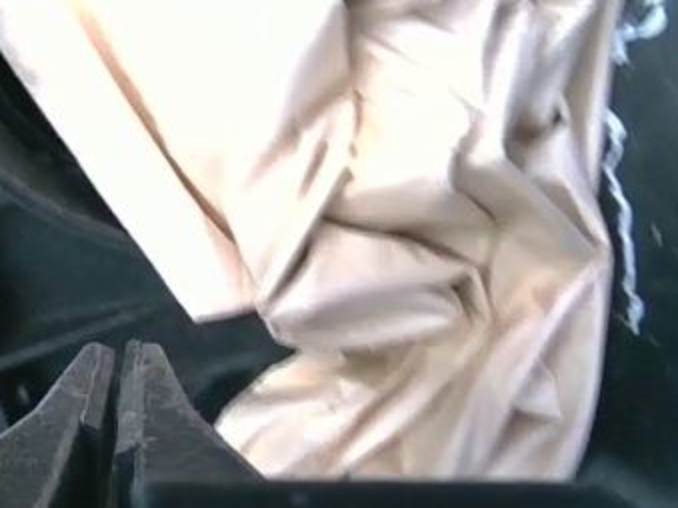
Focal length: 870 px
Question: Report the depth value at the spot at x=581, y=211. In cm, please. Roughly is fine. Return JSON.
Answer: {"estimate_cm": 18}

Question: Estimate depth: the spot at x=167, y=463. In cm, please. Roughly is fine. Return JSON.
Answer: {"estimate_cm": 9}

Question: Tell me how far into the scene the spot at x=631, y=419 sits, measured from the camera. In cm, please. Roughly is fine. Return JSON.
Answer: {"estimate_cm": 20}

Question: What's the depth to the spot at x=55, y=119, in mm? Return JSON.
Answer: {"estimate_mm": 177}

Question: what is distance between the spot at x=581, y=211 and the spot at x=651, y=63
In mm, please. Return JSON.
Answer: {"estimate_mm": 34}

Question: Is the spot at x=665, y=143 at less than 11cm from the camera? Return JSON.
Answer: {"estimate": false}

